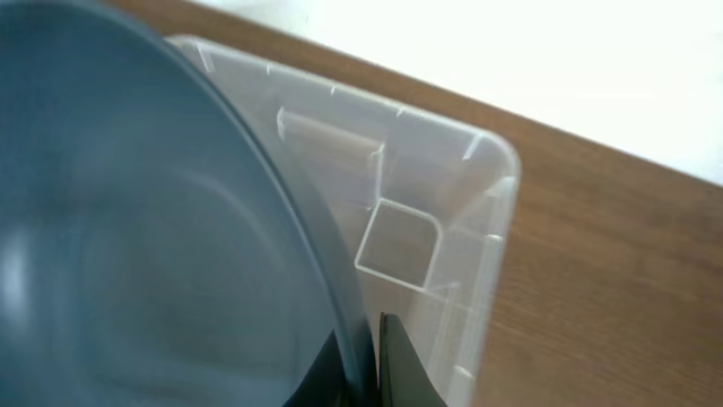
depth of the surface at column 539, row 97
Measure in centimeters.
Around 40.7 cm.
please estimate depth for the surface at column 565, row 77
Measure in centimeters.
Around 37.8 cm.
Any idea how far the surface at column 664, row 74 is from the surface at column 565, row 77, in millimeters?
Around 82 mm.
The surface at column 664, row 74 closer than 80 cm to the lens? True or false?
True.
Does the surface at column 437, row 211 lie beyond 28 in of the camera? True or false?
False.
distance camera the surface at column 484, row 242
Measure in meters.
Around 0.232 m.
